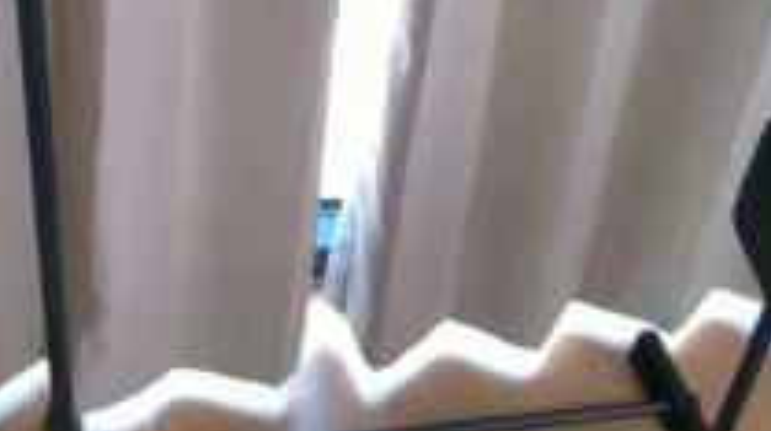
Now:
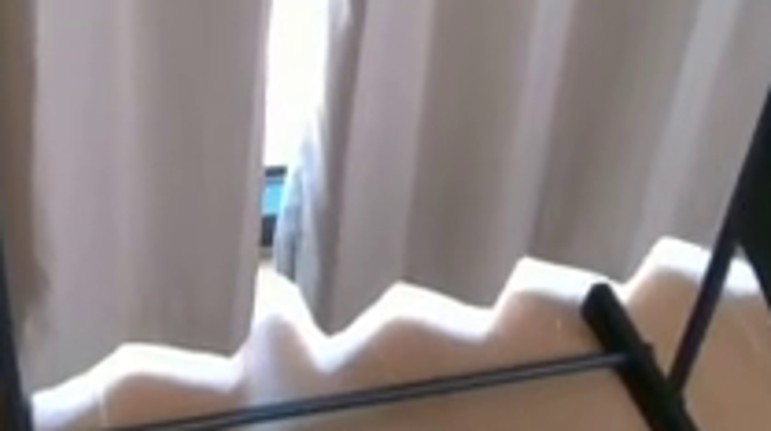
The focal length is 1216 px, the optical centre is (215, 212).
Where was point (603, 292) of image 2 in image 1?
[649, 340]
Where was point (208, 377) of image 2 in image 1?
[255, 405]
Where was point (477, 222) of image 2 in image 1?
[529, 265]
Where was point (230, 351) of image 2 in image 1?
[278, 381]
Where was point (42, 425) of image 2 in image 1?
out of view
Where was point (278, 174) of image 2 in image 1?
[333, 208]
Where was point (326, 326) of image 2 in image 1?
[374, 360]
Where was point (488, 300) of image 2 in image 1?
[536, 342]
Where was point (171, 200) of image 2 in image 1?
[227, 233]
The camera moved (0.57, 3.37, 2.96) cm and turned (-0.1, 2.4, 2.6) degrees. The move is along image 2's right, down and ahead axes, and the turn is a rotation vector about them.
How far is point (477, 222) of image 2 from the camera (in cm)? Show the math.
Match in image 1: (529, 265)
Lens distortion: small
Corrected for the turn = (529, 265) rotated by (0.1, -2.4, -2.6) degrees = (477, 249)
Parallax in y = 249 - 222 = 27 px
Pixels from centre = 249 - 212 = 37 px
Depth = (focal length · move down - pixels from centre · move ahead) / parallax = (1216 · 3.37 - 37 · 2.96) / 27 = (4097.92 - 109.52) / 27 = 3988.4 / 27 = 147.7 cm
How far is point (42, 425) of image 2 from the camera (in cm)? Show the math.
Match in image 1: out of view, so can't triangulate
Depth by eye ≈ 143.5 cm
